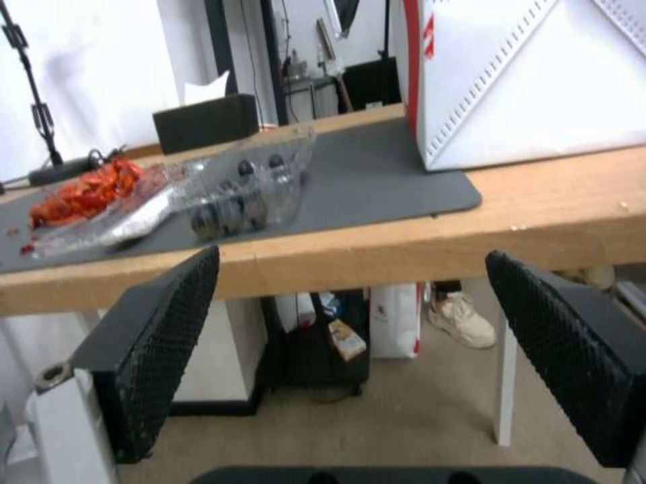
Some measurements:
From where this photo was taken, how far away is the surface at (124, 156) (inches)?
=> 34.9
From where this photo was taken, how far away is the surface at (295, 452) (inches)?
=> 40.0
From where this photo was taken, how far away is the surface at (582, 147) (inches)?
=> 9.8
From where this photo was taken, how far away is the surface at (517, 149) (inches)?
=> 10.1
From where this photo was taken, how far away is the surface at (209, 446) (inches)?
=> 43.0
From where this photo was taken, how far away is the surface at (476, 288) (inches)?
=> 58.4
